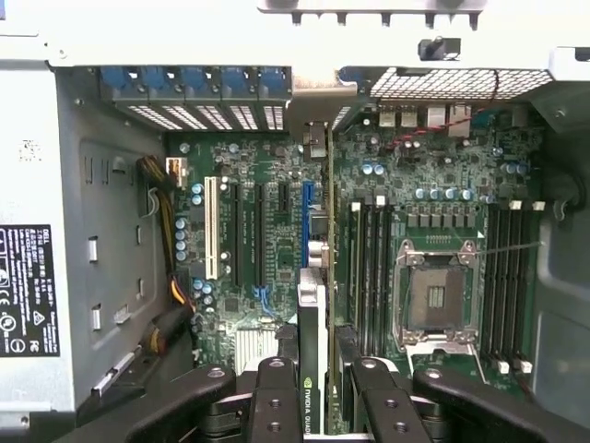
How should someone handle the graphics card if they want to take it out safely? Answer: Switch off and unplug the computer, release any latch holding the card, then hold it by its edges and pull it straight out of its slot.
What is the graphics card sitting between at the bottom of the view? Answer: The graphics card is between the two black fingers of the gripper.
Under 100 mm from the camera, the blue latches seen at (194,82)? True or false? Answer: False
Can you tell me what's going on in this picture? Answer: A black two-fingered gripper is reaching into an open desktop computer case, around a graphics card standing upright on a green circuit board.
